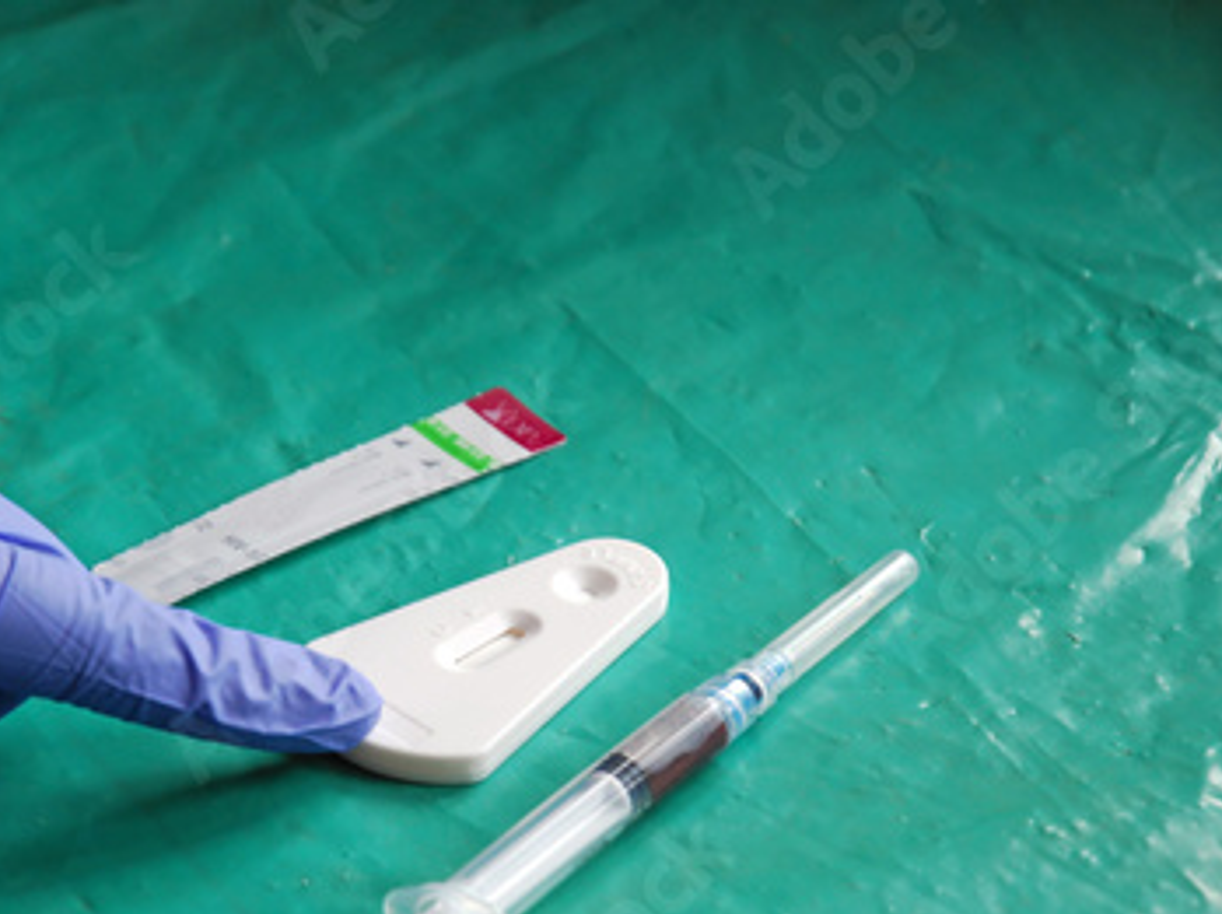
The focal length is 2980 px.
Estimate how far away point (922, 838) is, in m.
0.534
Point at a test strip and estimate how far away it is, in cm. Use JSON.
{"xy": [337, 495], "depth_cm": 59.2}
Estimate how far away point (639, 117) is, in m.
0.707
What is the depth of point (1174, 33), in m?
0.745
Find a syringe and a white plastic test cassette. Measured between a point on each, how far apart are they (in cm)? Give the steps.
Syringe: at (565, 831), depth ≈ 51.7 cm
White plastic test cassette: at (498, 656), depth ≈ 55.4 cm
Offset across the image ≈ 3.1 cm
Depth offset = 55.4 - 51.7 = 3.7 cm
Total distance = √(offset across the image² + depth offset²) = √(3.1² + 3.7²) = 4.8 cm
